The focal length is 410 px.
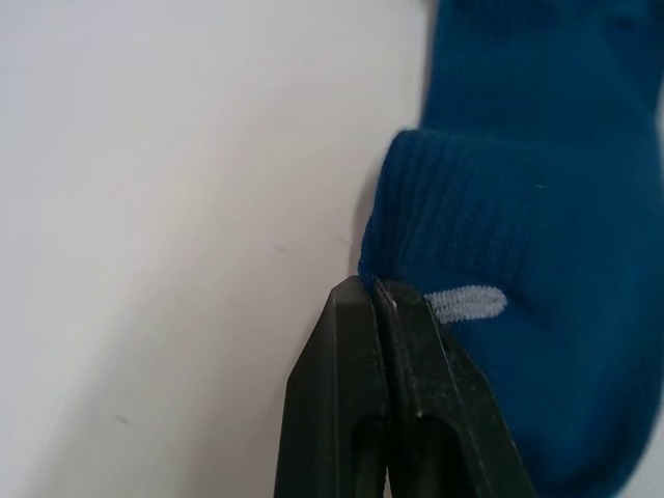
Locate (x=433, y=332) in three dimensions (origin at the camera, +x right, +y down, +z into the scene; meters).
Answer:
(0.017, 0.014, 0.070)

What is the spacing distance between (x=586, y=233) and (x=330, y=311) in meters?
0.067

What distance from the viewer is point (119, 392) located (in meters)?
0.093

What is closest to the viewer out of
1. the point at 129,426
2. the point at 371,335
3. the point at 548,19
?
the point at 371,335

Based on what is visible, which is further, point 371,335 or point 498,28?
point 498,28

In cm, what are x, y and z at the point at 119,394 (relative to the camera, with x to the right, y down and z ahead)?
(-4.8, 3.4, 9.3)

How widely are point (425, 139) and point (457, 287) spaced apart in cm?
4.1

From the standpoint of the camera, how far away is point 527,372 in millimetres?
87

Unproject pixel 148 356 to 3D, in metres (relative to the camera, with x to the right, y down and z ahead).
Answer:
(-0.043, 0.026, 0.097)

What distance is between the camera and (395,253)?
3.90 inches

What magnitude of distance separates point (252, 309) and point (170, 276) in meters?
0.024

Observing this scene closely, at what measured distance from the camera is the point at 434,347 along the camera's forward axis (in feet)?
0.219

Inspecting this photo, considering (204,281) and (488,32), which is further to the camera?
(488,32)

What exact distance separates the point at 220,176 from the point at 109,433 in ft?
0.230

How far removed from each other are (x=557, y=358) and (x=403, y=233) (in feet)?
0.143

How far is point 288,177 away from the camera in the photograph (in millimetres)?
117

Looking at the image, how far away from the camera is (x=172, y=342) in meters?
0.098

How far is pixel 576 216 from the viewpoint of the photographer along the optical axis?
0.329 feet

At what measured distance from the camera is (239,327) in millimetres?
100

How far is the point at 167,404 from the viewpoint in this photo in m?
0.092

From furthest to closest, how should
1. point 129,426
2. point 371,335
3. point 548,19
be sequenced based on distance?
1. point 548,19
2. point 129,426
3. point 371,335

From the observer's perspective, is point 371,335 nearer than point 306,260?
Yes
